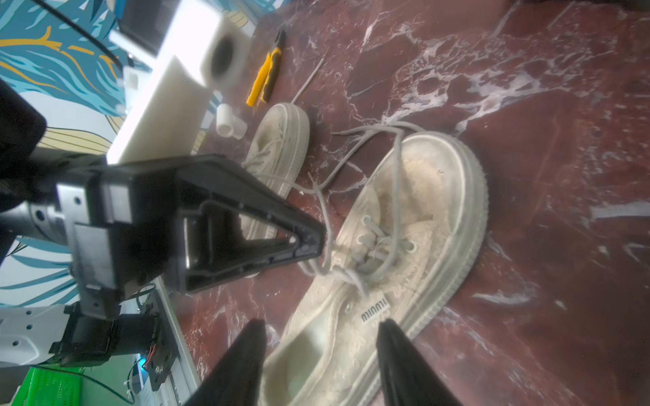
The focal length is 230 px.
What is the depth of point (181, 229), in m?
0.12
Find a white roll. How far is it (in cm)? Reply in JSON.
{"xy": [231, 126], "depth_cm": 46.4}
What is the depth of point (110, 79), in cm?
54.1
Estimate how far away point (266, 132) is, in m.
0.35
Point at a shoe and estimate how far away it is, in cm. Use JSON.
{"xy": [400, 281], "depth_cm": 16.5}
